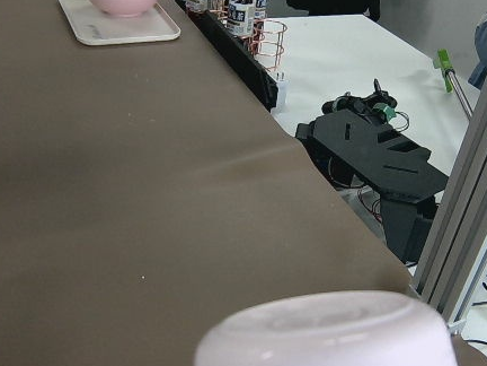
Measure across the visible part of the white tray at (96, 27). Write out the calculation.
Physical size: about 22.4 cm
Edges: (68, 18), (170, 18)
Size in pixels = 170 - 68 = 102 px
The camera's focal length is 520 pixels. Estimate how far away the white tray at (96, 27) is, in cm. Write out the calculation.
Distance = focal length * physical size / size in pixels = 520 * 22.4 / 102 = 114.2 cm
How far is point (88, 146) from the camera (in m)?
0.781
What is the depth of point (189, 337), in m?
0.530
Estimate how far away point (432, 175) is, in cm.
79.4
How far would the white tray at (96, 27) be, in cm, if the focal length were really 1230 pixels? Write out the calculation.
Distance = focal length * physical size / size in pixels = 1230 * 22.4 / 102 = 270.1 cm
